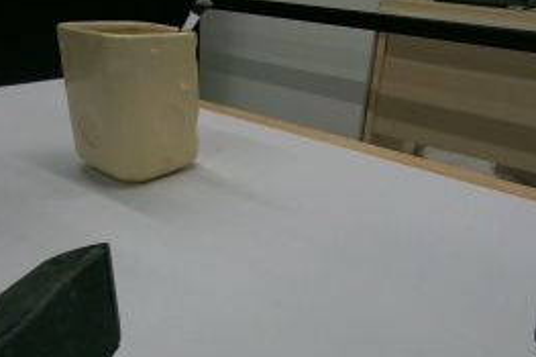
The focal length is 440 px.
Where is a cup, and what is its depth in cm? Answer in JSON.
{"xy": [129, 60], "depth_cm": 30.0}
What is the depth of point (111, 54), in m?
0.293
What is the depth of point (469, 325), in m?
0.231
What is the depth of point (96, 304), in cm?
8.3
